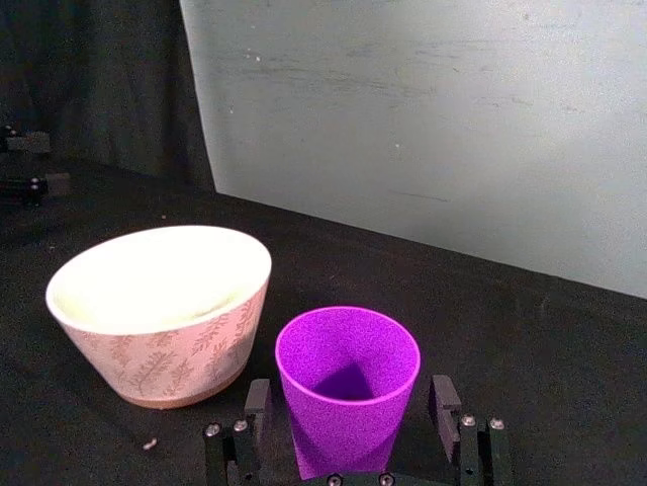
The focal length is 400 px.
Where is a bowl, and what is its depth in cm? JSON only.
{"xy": [160, 304], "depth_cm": 31.0}
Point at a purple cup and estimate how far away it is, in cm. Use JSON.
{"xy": [347, 359], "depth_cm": 21.6}
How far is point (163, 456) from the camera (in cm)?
22.4
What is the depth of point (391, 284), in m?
0.385
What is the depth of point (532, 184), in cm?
65.5
